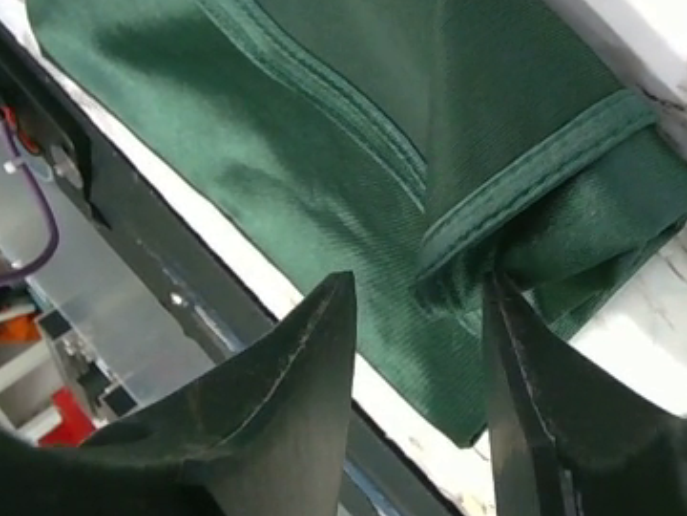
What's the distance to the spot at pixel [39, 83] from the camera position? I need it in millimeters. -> ~438 mm
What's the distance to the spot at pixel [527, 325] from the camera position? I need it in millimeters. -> ~112 mm
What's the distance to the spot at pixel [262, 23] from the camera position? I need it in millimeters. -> ~197 mm
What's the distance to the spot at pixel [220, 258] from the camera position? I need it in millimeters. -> ~385 mm
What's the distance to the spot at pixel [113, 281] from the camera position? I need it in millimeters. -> ~586 mm
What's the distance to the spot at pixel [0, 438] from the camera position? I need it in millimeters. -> ~45 mm
